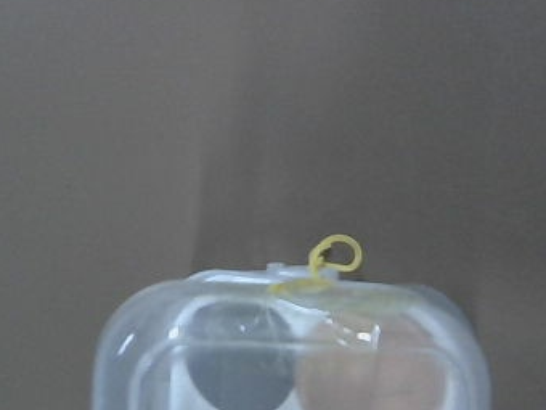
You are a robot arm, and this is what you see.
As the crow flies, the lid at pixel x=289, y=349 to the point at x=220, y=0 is 5.6 inches.
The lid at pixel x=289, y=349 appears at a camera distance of 9.1 inches.
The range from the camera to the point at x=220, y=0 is 11.4 inches.
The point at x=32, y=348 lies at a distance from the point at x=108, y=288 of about 1.9 inches.
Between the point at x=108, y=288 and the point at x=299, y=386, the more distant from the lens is the point at x=108, y=288.
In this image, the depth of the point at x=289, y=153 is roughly 10.9 inches.
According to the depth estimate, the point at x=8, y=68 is 13.3 inches from the camera.
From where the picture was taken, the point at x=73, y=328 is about 12.5 inches away.
